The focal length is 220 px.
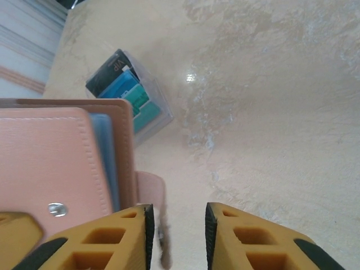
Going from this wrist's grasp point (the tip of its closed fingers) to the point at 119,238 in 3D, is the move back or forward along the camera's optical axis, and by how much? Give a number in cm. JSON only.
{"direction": "back", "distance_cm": 2.1}

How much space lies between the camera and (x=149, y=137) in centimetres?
35.9

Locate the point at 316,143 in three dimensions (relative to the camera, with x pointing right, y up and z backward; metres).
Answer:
(0.144, -0.010, -0.229)

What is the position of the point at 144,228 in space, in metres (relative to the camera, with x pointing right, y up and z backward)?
(-0.012, -0.032, -0.074)

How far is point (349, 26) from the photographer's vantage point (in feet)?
0.79

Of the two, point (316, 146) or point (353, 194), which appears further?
point (316, 146)

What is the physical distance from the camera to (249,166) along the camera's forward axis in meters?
0.26

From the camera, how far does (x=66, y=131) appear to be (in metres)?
0.09

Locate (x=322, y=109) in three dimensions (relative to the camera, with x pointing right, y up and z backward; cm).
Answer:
(15.3, 2.6, -23.5)

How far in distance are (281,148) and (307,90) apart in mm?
72

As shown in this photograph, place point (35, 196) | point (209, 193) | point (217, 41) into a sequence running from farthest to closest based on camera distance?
point (217, 41) → point (209, 193) → point (35, 196)

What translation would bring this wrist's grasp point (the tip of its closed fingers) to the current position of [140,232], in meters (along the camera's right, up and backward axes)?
(-0.012, 0.003, 0.026)

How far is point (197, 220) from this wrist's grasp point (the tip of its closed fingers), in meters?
0.20

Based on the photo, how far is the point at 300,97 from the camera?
249mm

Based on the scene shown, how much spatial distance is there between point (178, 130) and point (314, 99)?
178mm

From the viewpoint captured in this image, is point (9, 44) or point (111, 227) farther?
point (9, 44)

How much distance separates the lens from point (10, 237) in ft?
0.35

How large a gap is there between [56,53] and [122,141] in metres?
0.67

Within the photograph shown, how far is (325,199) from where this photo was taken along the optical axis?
213mm

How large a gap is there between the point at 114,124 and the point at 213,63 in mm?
255

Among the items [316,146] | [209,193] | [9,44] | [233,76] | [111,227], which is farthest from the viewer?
[9,44]

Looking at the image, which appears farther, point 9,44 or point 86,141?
point 9,44

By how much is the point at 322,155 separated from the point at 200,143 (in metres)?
0.14

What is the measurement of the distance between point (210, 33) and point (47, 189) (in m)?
0.33

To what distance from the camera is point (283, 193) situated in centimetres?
23.4

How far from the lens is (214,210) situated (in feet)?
0.27

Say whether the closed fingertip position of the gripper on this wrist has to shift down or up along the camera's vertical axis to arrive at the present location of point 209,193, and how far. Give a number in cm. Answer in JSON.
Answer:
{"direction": "down", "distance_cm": 4.2}
